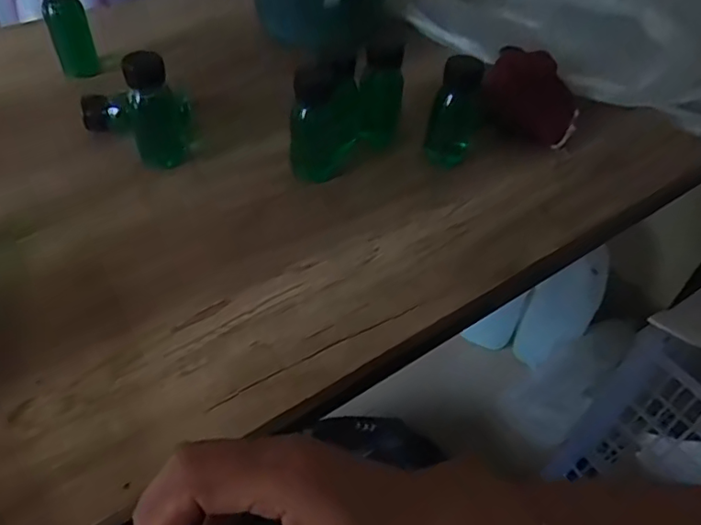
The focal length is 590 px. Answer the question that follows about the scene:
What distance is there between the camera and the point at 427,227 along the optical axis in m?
0.480

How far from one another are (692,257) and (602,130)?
29.19 inches

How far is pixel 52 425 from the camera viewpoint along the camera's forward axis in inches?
13.84

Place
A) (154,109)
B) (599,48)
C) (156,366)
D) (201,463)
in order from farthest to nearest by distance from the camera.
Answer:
(599,48) > (154,109) > (156,366) > (201,463)

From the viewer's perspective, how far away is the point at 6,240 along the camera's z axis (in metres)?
0.435

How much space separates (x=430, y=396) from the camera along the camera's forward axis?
43.95 inches

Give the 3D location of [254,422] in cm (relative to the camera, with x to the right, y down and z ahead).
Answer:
(-5.8, 9.7, 35.5)

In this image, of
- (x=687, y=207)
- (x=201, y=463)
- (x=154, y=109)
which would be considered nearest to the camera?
(x=201, y=463)

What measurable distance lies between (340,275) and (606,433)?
0.630 meters

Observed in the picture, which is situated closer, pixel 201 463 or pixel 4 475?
pixel 201 463

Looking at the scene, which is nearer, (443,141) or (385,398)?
(443,141)

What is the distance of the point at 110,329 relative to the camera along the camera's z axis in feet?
1.328

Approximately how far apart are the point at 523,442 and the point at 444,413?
0.176m

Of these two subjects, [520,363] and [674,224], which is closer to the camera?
[674,224]

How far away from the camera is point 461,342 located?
122.9 cm

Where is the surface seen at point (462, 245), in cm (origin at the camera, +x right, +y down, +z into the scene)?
(9.0, -1.4, 47.2)

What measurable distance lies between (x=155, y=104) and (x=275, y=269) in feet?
0.572

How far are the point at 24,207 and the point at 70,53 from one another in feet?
0.700

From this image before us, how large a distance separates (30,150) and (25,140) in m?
0.016

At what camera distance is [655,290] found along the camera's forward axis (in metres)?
1.373

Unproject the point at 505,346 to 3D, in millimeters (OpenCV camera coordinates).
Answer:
(342, 186, 1299)

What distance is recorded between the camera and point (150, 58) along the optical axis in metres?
0.463

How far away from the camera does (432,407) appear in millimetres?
1110
